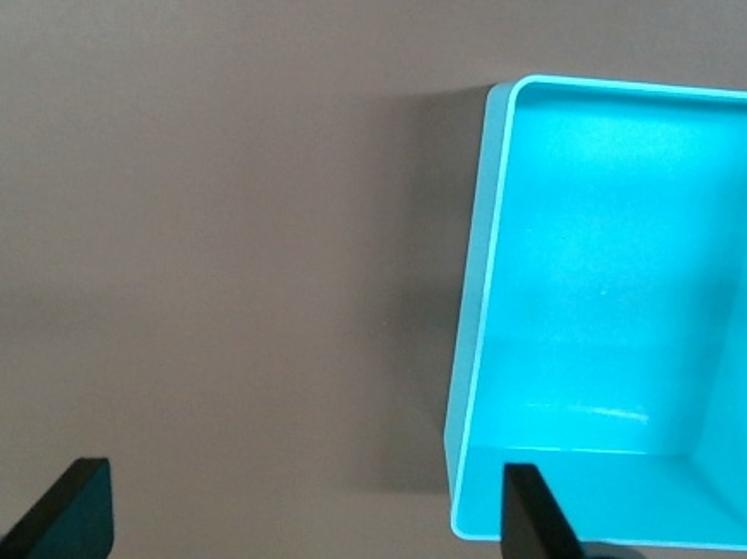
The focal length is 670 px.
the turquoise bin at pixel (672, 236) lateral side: right
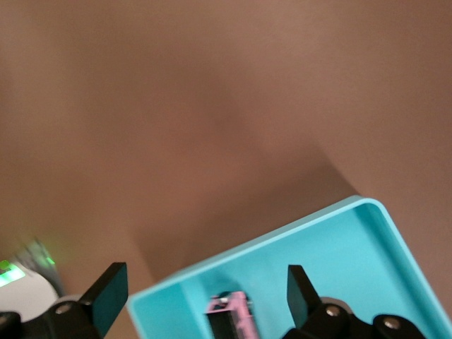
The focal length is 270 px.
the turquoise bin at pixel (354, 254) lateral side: right
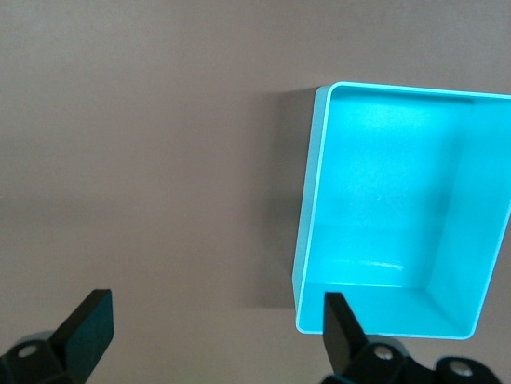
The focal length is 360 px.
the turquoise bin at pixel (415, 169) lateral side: right
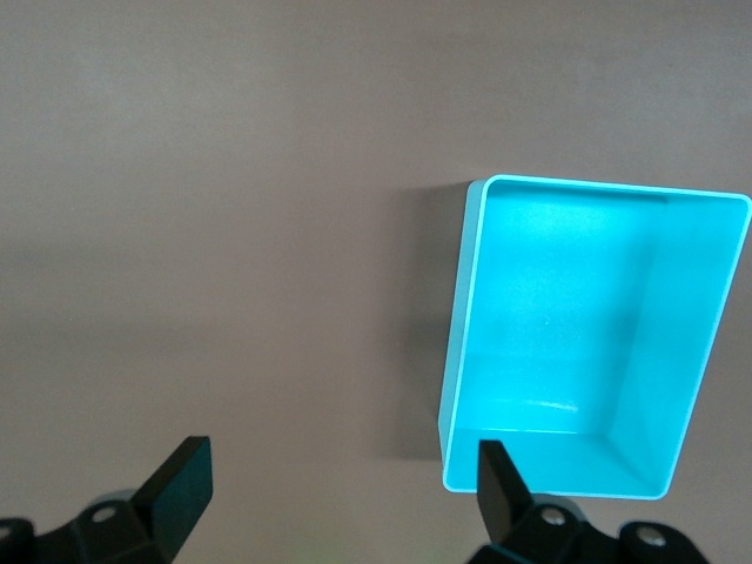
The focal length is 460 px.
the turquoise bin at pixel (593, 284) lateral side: right
